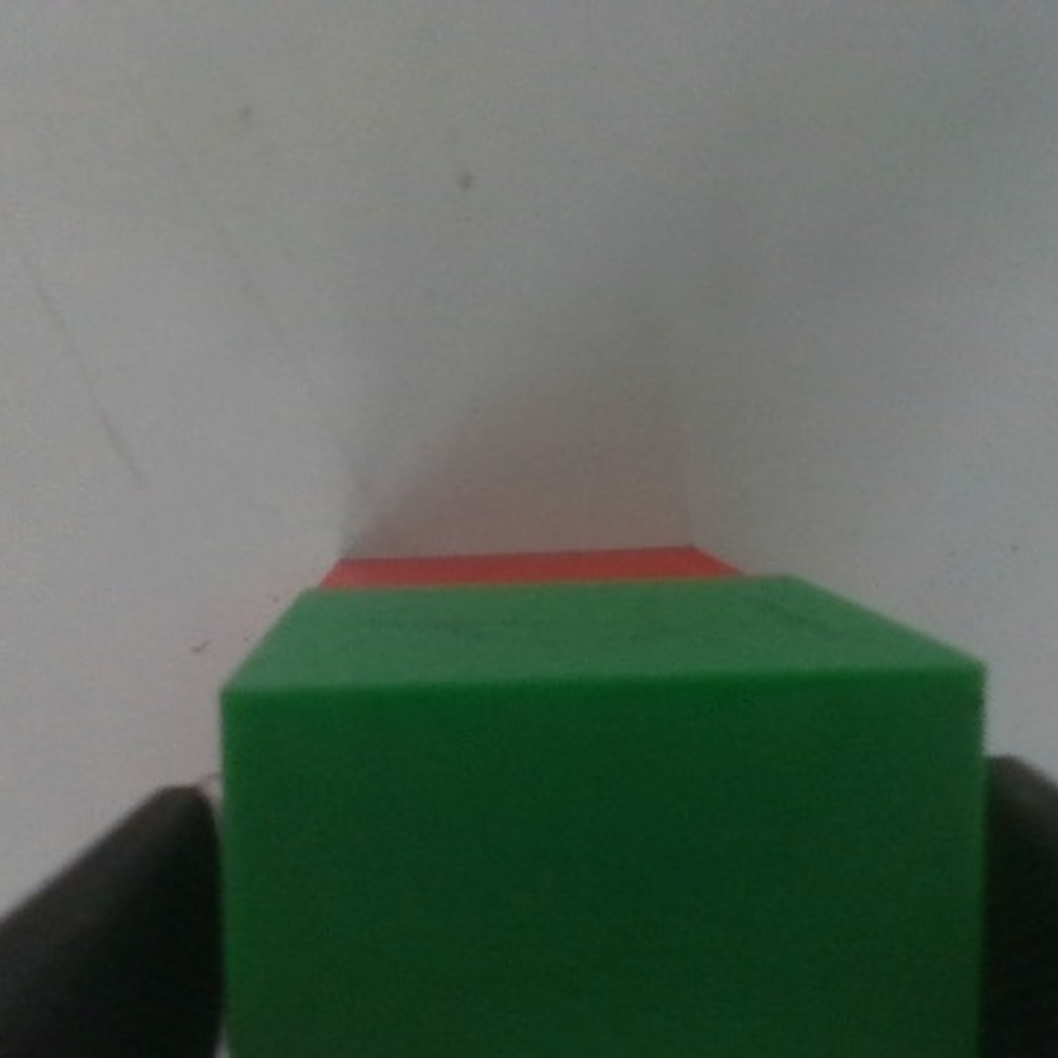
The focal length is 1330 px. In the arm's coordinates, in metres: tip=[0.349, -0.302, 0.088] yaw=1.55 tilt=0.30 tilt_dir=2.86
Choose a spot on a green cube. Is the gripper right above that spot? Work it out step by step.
Green cube: at (606, 809)
Where the gripper would land: (605, 855)
Offset right in the image ≈ -0.002 m
Offset up in the image ≈ 0.013 m
Image right, in the arm's axes = (cos(yaw), sin(yaw)) = (cos(1.55), sin(1.55)) = (0.021, 1.000)
Image up, in the arm's axes = (-sin(yaw), cos(yaw)) = (-1.000, 0.021)
Move = offset right · image right + offset up · image up = -0.002 · (0.021, 1.000) + 0.013 · (-1.000, 0.021) = (-0.013, -0.002) m
Target = tip + move = (0.349, -0.302) + (-0.013, -0.002) = (0.336, -0.304) m
Length of the move = √((-0.013)² + (-0.002)²) = 0.013 m
Lined up (within 0.02 m)? 0.013 < 0.02, so yes
